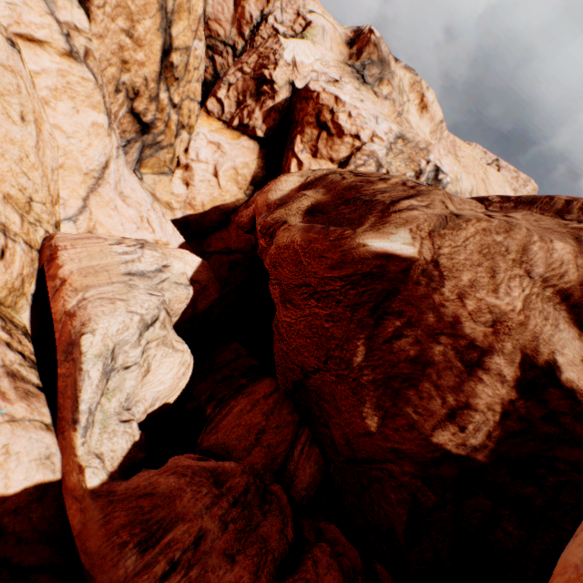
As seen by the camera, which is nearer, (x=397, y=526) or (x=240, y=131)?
(x=397, y=526)

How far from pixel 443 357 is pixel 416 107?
40.3 meters

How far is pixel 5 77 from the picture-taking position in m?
9.56

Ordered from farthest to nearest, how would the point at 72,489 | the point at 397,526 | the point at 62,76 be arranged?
the point at 62,76, the point at 397,526, the point at 72,489

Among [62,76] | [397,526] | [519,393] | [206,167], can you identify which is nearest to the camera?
[519,393]

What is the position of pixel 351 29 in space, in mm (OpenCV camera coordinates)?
(7343, -32231, 35875)

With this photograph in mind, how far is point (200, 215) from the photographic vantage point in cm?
2777

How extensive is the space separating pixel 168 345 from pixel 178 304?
2239 mm

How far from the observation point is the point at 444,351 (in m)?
8.53

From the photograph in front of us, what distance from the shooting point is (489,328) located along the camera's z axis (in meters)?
8.07

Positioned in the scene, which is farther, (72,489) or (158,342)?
(158,342)

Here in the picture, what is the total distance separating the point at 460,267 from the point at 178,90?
78.9ft

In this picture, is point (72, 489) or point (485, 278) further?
point (485, 278)

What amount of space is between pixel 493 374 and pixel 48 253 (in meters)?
15.2

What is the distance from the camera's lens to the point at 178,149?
25.8 metres

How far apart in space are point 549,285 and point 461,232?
291 cm

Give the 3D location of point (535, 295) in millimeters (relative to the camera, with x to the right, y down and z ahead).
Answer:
(7184, 121, 8594)

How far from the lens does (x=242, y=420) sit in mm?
14445

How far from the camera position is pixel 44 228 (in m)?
11.5

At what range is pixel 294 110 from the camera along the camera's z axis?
28.1 meters

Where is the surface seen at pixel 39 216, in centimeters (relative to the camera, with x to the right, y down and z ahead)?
(-970, -289, 1123)

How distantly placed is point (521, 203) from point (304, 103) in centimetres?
1926

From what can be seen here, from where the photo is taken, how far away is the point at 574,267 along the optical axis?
8789 mm
